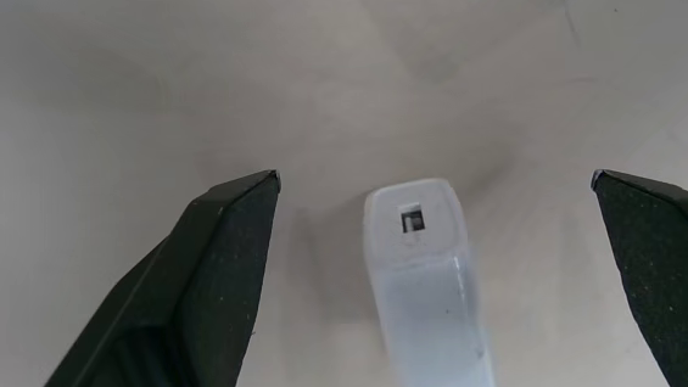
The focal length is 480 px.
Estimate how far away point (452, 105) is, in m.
0.11
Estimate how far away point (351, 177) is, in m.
0.12
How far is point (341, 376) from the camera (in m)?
0.13
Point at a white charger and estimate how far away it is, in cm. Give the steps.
Location: (429, 296)
Edges: (379, 315), (477, 295)
Span in the image = √((477 - 379)² + (315 - 295)²) = 100 px
Actual span ≈ 1.9 cm
Distance from the camera = focal length · actual span / span in the image = 480 · 1.9 / 100 = 9.1 cm
